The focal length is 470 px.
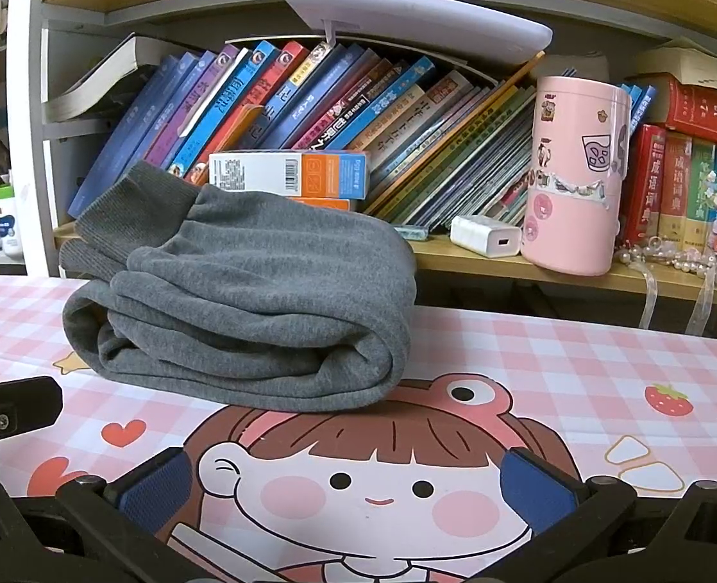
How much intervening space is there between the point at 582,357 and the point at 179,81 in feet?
1.534

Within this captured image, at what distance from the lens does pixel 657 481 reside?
195 mm

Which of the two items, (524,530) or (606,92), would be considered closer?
(524,530)

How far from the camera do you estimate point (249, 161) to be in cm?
41.3

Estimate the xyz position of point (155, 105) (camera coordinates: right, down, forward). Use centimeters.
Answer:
(-22.0, -21.0, 46.8)

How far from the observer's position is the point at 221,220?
318mm

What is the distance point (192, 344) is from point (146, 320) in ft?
0.097

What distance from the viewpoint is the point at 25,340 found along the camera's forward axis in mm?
313

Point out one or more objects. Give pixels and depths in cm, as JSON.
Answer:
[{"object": "white charger", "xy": [488, 234], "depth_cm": 39.0}, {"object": "pink canister", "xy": [578, 173], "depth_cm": 34.4}]

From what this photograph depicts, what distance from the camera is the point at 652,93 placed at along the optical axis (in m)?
0.379

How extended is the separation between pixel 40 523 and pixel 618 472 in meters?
0.239

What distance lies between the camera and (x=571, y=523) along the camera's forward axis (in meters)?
0.068

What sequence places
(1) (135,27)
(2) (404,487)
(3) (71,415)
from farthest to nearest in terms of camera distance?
(1) (135,27) > (3) (71,415) > (2) (404,487)

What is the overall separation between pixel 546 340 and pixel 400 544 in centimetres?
22.6

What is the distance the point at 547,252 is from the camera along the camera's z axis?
37.6 cm

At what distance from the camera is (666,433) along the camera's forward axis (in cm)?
23.1

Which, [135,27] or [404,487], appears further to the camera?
[135,27]

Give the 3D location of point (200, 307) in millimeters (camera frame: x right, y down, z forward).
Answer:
(-79, 7, 231)
